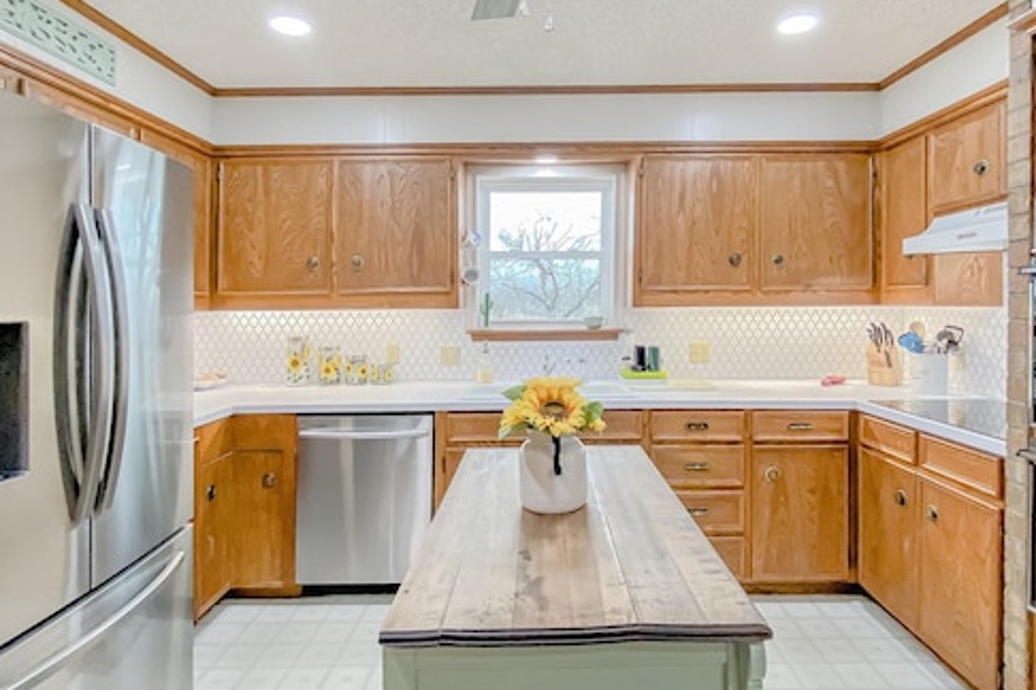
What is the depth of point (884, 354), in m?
3.820
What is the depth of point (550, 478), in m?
1.703
